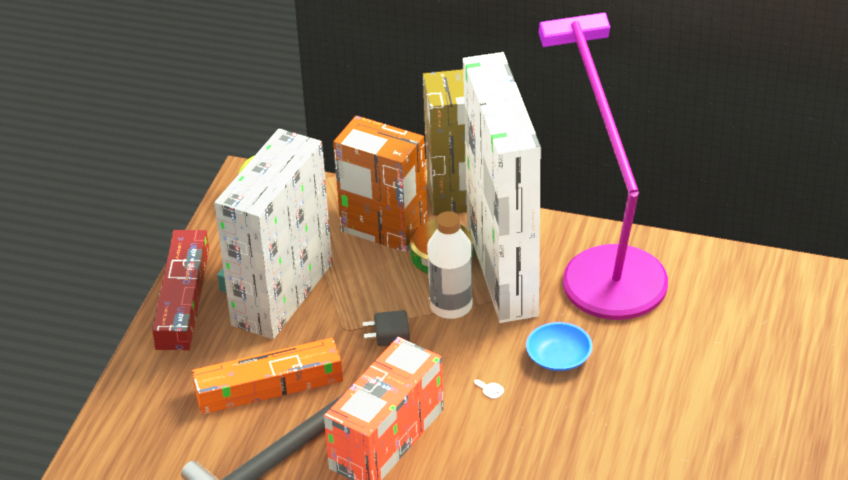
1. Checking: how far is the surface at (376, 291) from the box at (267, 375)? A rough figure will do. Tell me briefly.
Somewhere around 0.2 m.
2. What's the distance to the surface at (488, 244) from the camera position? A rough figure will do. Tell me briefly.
Depth: 2.6 m.
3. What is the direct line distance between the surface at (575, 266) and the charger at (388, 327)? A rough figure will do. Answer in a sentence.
That's roughly 0.3 m.
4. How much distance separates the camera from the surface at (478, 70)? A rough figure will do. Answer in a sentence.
I'd say 2.5 m.
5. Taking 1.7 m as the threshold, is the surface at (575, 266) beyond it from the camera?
yes
